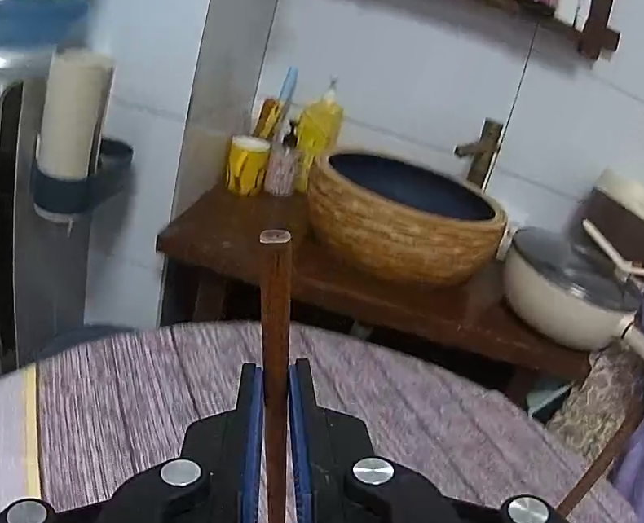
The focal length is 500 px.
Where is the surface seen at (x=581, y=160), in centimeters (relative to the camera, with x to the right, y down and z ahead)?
(63.0, -23.5, 107.3)

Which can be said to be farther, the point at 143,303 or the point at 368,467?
the point at 143,303

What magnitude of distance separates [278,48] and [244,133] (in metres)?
0.215

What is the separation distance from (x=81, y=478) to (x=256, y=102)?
0.943 meters

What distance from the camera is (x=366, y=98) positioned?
3.591ft

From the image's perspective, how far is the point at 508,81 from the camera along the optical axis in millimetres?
1030

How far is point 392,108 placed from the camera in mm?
1096

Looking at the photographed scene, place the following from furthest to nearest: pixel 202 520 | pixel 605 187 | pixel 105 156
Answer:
pixel 605 187 → pixel 105 156 → pixel 202 520

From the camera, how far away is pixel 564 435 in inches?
32.01

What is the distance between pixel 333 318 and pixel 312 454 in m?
0.755

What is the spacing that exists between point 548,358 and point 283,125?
75.2cm

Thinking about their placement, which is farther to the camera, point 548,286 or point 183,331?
point 548,286

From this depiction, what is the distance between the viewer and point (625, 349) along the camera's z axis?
78.4cm

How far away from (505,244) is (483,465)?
2.250 ft

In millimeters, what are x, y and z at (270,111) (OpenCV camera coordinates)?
(-112, -335, 1078)

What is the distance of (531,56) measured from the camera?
3.276 ft

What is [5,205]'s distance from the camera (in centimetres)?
58.9

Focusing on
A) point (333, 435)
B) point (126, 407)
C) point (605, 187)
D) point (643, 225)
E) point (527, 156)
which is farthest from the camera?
point (527, 156)

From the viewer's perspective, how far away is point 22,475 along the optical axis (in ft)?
1.084

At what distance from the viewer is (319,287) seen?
78.0cm

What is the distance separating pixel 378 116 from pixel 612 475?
2.968 feet

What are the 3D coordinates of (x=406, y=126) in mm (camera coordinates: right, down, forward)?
(197, -307, 1108)

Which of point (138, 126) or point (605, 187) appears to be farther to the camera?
point (605, 187)
